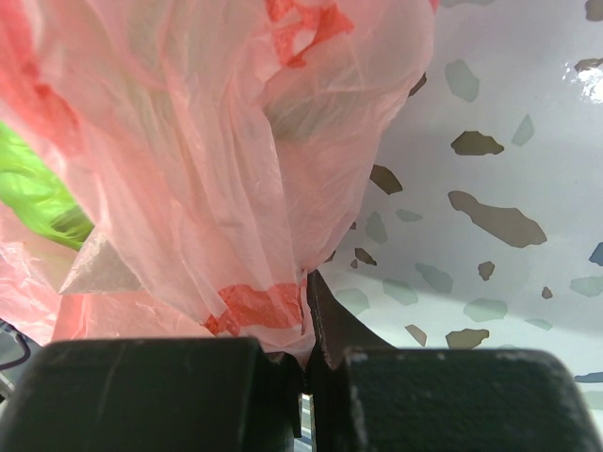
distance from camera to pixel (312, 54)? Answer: 9cm.
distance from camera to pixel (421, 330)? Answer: 16cm.
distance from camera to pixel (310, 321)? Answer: 9cm.
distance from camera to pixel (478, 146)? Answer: 10cm.
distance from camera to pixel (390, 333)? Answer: 17cm.
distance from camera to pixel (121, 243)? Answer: 8cm.
